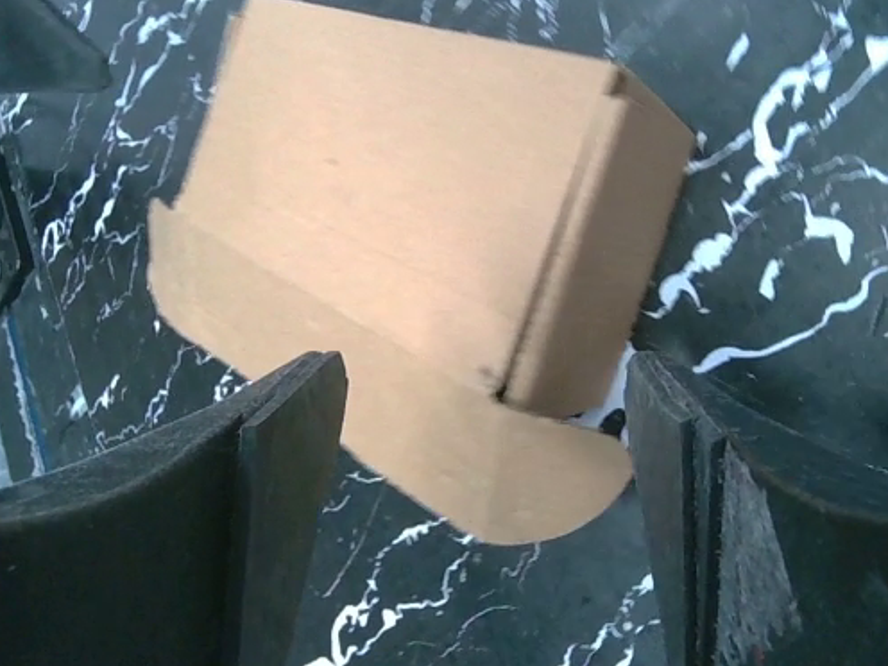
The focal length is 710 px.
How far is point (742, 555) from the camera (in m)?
0.079
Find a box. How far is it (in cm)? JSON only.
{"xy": [410, 190], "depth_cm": 21.2}
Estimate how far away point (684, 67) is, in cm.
22.0
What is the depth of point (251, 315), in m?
0.255
